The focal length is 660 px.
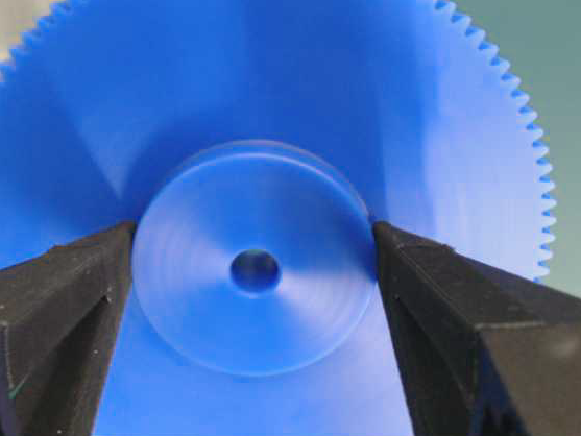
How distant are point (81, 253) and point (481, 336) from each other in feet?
0.25

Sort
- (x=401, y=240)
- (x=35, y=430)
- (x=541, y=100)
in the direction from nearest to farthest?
(x=35, y=430)
(x=401, y=240)
(x=541, y=100)

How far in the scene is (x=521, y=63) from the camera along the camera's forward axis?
0.880 feet

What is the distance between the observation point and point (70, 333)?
0.441ft

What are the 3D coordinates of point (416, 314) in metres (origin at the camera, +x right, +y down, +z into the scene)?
(0.025, 0.019, 0.130)

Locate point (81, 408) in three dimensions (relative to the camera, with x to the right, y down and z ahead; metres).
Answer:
(-0.040, 0.037, 0.127)

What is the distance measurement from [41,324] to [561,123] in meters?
0.23

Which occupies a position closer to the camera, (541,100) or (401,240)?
(401,240)

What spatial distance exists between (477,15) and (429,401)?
0.18m

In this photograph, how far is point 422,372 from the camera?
0.13 meters

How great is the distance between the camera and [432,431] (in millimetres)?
127

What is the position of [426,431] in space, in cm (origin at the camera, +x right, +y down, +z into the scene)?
(2.6, 4.1, 12.9)

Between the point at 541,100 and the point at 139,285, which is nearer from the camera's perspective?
the point at 139,285

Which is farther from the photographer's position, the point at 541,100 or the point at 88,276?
the point at 541,100

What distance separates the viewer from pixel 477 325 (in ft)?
0.33

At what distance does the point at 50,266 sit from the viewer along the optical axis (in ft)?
0.40

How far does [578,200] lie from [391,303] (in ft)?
0.54

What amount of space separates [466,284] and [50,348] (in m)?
0.07

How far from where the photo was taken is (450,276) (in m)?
0.12

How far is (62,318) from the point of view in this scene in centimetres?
11.3

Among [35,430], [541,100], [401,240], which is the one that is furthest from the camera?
[541,100]

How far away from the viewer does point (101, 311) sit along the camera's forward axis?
13.9 centimetres

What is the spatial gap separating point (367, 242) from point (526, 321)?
65 mm
